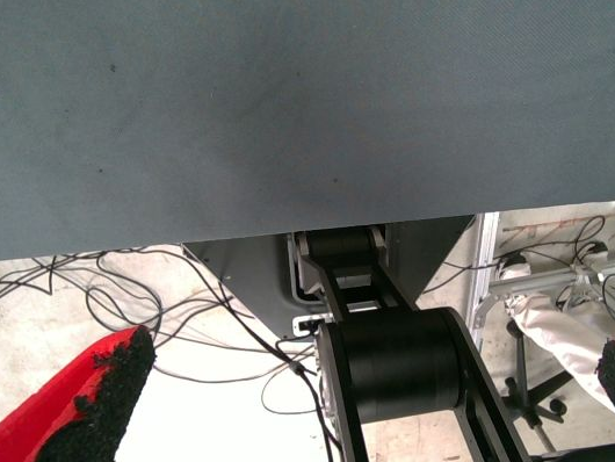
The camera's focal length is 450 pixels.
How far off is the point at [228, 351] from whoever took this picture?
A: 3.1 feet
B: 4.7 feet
B
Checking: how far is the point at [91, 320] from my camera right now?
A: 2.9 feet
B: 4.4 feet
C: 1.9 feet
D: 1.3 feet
B
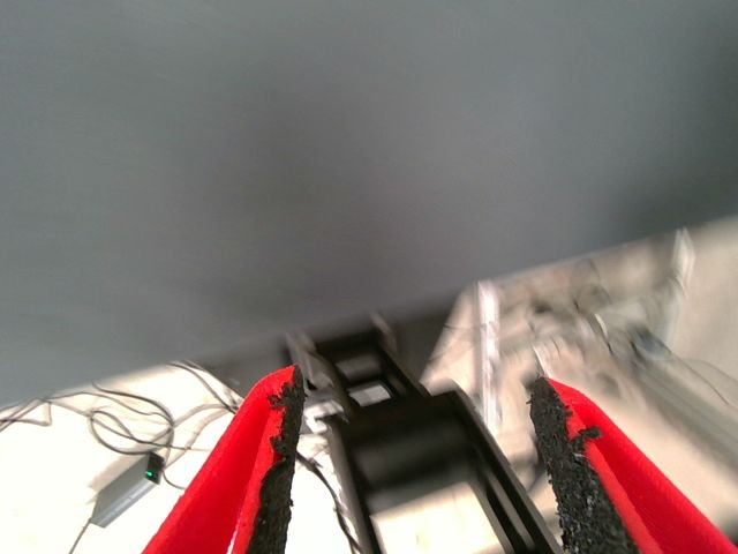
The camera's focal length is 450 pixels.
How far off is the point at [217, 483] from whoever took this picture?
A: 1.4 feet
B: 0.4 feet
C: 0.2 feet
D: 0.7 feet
C
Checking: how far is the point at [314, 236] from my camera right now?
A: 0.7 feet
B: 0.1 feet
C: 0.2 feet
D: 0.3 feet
A
